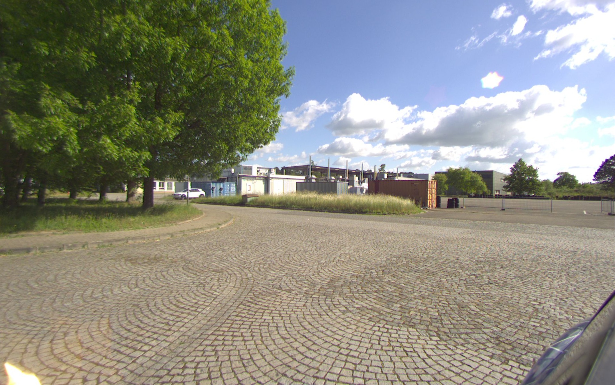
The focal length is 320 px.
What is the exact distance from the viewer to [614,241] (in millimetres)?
10108

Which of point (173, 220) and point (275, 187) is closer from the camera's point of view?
point (173, 220)

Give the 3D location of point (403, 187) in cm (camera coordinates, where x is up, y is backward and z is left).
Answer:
(8, -2980, -941)

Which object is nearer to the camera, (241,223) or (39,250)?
(39,250)

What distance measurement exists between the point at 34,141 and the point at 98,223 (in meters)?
3.38

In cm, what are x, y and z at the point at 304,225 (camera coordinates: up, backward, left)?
(-151, -1377, -3)

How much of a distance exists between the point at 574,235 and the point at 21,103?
19.8 m

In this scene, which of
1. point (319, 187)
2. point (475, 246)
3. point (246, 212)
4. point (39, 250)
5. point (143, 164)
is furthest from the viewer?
point (319, 187)

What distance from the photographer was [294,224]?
14.1m

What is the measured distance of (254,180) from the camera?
2196 inches

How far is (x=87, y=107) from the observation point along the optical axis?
8.92 m

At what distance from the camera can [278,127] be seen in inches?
608

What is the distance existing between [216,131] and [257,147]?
3.70 metres

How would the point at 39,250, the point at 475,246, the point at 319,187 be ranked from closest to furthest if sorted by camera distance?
the point at 39,250 < the point at 475,246 < the point at 319,187

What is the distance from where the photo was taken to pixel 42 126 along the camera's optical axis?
761 centimetres

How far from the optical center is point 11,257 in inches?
261

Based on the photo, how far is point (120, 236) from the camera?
29.5ft

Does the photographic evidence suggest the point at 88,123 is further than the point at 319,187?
No

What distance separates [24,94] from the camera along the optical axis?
11.0 metres

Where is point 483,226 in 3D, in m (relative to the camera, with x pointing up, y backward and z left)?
(-1.59, -14.09, -8.00)

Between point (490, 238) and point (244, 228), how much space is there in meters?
8.60

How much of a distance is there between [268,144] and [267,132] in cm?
94

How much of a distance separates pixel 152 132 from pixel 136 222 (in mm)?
3299
